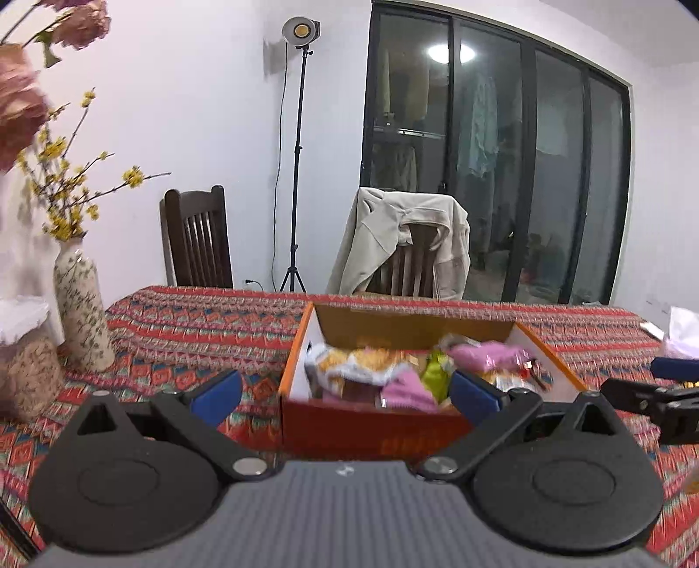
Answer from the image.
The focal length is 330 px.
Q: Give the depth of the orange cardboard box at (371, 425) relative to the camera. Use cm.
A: 25.6 cm or so.
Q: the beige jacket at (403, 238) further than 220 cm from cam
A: No
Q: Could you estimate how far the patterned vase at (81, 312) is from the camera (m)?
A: Approximately 0.321 m.
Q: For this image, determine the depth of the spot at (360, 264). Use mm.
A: It's 1324 mm away.
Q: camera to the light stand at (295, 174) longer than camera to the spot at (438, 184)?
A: No
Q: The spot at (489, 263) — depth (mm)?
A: The camera is 2412 mm from the spot at (489, 263).
